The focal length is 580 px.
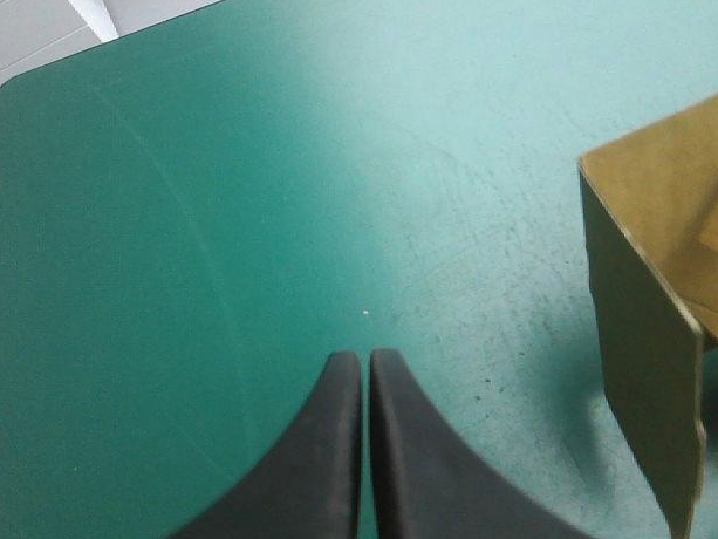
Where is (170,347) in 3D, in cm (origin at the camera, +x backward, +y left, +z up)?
(-43.9, 14.1, -5.8)

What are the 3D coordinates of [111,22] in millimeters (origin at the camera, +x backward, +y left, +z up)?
(-1254, 540, 540)

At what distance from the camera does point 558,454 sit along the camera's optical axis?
0.376 m

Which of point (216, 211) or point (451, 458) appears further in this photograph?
point (216, 211)

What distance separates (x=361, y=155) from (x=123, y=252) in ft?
0.682

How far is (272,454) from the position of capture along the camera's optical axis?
81 mm

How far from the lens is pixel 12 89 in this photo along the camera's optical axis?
549mm

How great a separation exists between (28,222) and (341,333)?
0.959ft

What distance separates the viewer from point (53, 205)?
49.8 cm

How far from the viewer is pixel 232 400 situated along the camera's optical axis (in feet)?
1.376

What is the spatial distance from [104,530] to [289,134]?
32.0 cm

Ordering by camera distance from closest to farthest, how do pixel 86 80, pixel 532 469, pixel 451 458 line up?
1. pixel 451 458
2. pixel 532 469
3. pixel 86 80

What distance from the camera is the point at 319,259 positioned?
441 millimetres

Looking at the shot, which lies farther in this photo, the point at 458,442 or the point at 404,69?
the point at 404,69

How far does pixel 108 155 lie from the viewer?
1.655 ft

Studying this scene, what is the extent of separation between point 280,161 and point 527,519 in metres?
0.432

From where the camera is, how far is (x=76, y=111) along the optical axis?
0.526m
